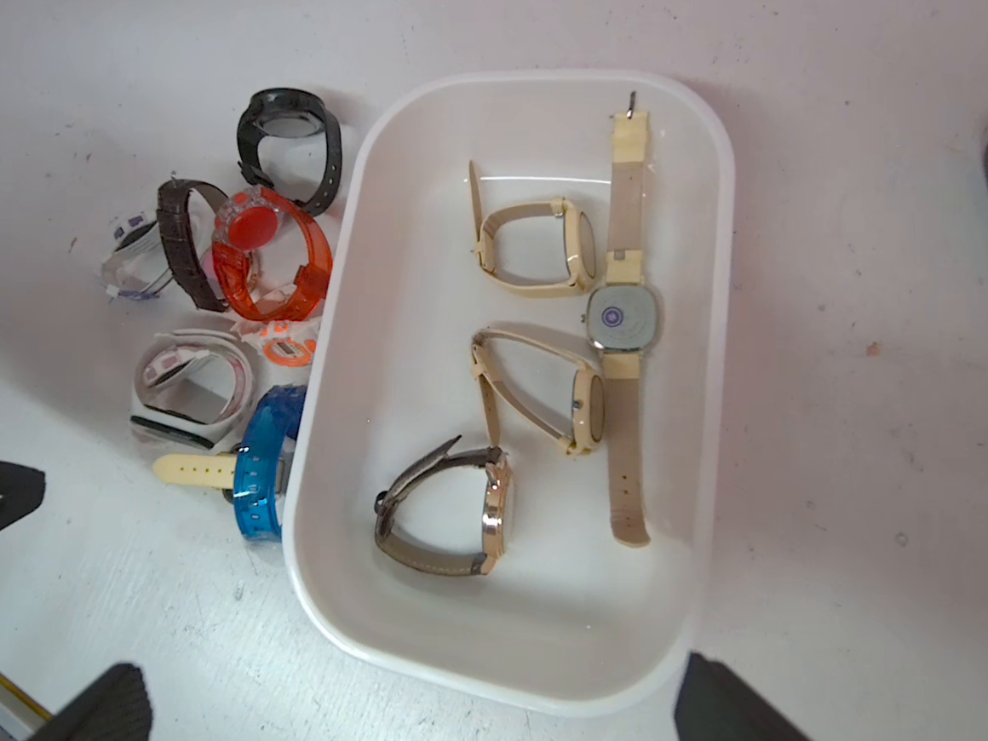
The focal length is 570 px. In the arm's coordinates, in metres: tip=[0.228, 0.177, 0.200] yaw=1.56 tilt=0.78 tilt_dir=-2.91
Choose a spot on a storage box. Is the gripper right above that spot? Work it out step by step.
Storage box: at (560, 628)
Going straight down, the gripper lands at: (516, 604)
Gap right in the image ≈ 0.020 m
Gap up in the image ≈ -0.009 m
Image right, in the arm's axes = (cos(yaw), sin(yaw)) = (cos(1.56), sin(1.56)) = (0.011, 1.000)
Image up, in the arm's axes = (-sin(yaw), cos(yaw)) = (-1.000, 0.011)
Move = gap right × image right + gap up × image up = 0.020 × (0.011, 1.000) + (-0.009) × (-1.000, 0.011) = (0.009, 0.020) m
New position = tip + move = (0.228, 0.177) + (0.009, 0.020) = (0.237, 0.197) m
Length of the move = √(0.009² + 0.020²) = 0.022 m
Lined up (within 0.02 m)? 0.022 ≥ 0.02, so no
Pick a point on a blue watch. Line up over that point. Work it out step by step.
Blue watch: at (260, 469)
Going straight down, the gripper lands at: (516, 604)
Gap right in the image ≈ -0.108 m
Gap up in the image ≈ 0.054 m
Image right, in the arm's axes = (cos(yaw), sin(yaw)) = (cos(1.56), sin(1.56)) = (0.011, 1.000)
Image up, in the arm's axes = (-sin(yaw), cos(yaw)) = (-1.000, 0.011)
Move = gap right × image right + gap up × image up = -0.108 × (0.011, 1.000) + 0.054 × (-1.000, 0.011) = (-0.055, -0.107) m
New position = tip + move = (0.228, 0.177) + (-0.055, -0.107) = (0.173, 0.070) m
Length of the move = √((-0.055)² + (-0.107)²) = 0.120 m
Lined up to begin with (within 0.02 m)? 0.120 ≥ 0.02, so no
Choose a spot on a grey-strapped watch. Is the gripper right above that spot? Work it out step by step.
Grey-strapped watch: at (495, 503)
Going straight down, the gripper lands at: (516, 604)
Gap right in the image ≈ -0.005 m
Gap up in the image ≈ 0.042 m
Image right, in the arm's axes = (cos(yaw), sin(yaw)) = (cos(1.56), sin(1.56)) = (0.011, 1.000)
Image up, in the arm's axes = (-sin(yaw), cos(yaw)) = (-1.000, 0.011)
Move = gap right × image right + gap up × image up = -0.005 × (0.011, 1.000) + 0.042 × (-1.000, 0.011) = (-0.042, -0.005) m
New position = tip + move = (0.228, 0.177) + (-0.042, -0.005) = (0.186, 0.172) m
Length of the move = √((-0.042)² + (-0.005)²) = 0.042 m
Lined up (within 0.02 m)? 0.042 ≥ 0.02, so no
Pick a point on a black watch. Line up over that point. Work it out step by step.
Black watch: at (290, 125)
Going straight down, the gripper lands at: (516, 604)
Gap right in the image ≈ -0.130 m
Gap up in the image ≈ 0.260 m
Image right, in the arm's axes = (cos(yaw), sin(yaw)) = (cos(1.56), sin(1.56)) = (0.011, 1.000)
Image up, in the arm's axes = (-sin(yaw), cos(yaw)) = (-1.000, 0.011)
Move = gap right × image right + gap up × image up = -0.130 × (0.011, 1.000) + 0.260 × (-1.000, 0.011) = (-0.261, -0.127) m
New position = tip + move = (0.228, 0.177) + (-0.261, -0.127) = (-0.033, 0.050) m
Length of the move = √((-0.261)² + (-0.127)²) = 0.290 m
Lined up to begin with (within 0.02 m)? 0.290 ≥ 0.02, so no
